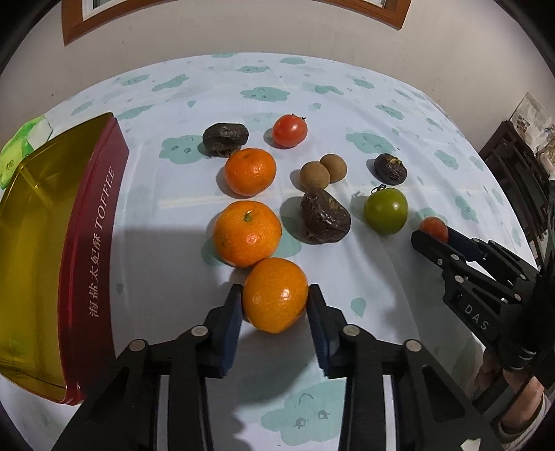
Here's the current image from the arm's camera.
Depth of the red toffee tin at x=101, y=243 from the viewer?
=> 0.113 m.
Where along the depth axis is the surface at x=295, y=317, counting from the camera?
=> 0.106 m.
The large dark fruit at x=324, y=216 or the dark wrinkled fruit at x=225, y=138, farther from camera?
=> The dark wrinkled fruit.
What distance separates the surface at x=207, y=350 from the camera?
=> 0.071 m.
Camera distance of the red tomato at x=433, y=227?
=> 0.147 m.
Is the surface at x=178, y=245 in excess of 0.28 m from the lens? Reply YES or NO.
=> NO.
